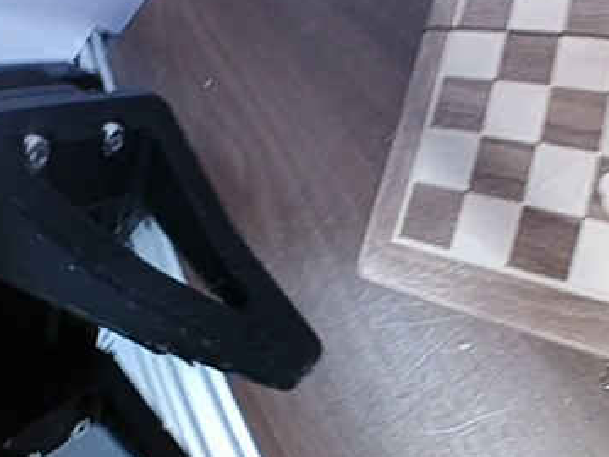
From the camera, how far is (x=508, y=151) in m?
0.261

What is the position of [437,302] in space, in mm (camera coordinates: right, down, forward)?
(64, 36, 271)

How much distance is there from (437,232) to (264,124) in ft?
0.602

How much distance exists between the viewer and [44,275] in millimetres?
89

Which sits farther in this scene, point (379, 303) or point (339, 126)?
point (339, 126)

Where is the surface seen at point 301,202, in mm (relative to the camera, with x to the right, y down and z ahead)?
(-2, -17, 374)

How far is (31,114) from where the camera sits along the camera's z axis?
0.333ft

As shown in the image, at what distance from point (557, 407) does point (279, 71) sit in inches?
11.75

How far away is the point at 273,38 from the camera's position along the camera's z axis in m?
0.431

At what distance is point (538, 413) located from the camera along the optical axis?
0.248 metres

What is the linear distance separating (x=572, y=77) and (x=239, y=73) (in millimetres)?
275

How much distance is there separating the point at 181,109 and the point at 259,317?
418mm

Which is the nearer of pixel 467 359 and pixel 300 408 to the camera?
pixel 467 359

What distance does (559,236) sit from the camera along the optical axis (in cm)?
23.8

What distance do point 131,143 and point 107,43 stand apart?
586 mm

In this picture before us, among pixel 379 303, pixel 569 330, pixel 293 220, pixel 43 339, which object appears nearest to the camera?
pixel 43 339

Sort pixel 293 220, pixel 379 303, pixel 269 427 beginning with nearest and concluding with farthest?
pixel 379 303
pixel 269 427
pixel 293 220

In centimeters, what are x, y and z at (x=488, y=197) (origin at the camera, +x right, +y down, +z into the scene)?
(8.7, -1.5, 26.4)

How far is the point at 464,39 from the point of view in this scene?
0.946 feet

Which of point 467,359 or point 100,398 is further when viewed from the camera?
point 467,359

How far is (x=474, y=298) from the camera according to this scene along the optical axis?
259 millimetres

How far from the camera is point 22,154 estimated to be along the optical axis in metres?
0.100

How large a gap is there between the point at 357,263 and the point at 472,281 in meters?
0.088
